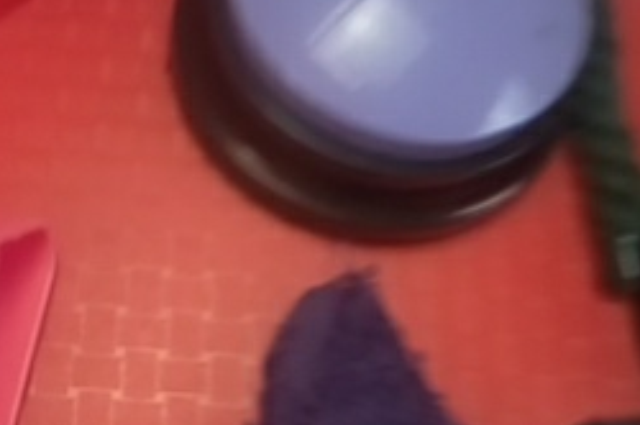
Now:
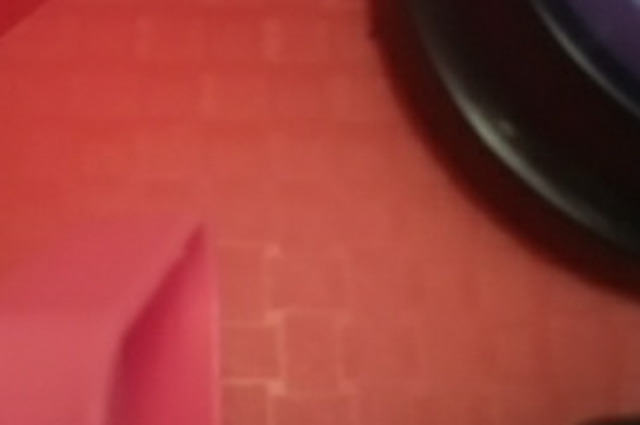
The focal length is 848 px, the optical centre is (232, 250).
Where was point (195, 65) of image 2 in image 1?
[58, 82]
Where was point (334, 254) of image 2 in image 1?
[129, 198]
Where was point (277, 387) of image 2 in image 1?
[86, 271]
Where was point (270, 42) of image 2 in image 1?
[105, 70]
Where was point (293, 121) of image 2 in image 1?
[113, 119]
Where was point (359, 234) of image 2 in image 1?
[146, 187]
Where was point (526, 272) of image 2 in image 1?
[245, 216]
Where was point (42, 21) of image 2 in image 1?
out of view
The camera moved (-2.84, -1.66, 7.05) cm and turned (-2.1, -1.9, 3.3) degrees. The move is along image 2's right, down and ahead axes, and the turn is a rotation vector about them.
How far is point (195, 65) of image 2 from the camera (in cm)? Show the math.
Same point in image 1: (58, 82)
Lens distortion: small
With the camera's turn undone = (58, 82) rotated by (2.1, 1.9, -3.3) degrees = (76, 60)
Disparity in x = 76 - 195 = -119 px
Pixels from centre = 76 - 232 = -156 px
Depth = (focal length * move right - pixels from centre * move ahead) / disparity = (848 * (-2.84) - (-156) * 7.05) / (-119) = (-2408.32 - (-1099.8)) / (-119) = -1308.52 / (-119) = 11.0 cm
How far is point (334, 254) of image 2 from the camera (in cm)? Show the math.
Same point in image 1: (129, 198)
Lens distortion: small
With the camera's turn undone = (129, 198) rotated by (2.1, 1.9, -3.3) degrees = (153, 172)
Disparity in x = 153 - 334 = -181 px
Pixels from centre = 153 - 232 = -79 px
Depth = (focal length * move right - pixels from centre * move ahead) / disparity = (848 * (-2.84) - (-79) * 7.05) / (-181) = (-2408.32 - (-556.95)) / (-181) = -1851.37 / (-181) = 10.2 cm
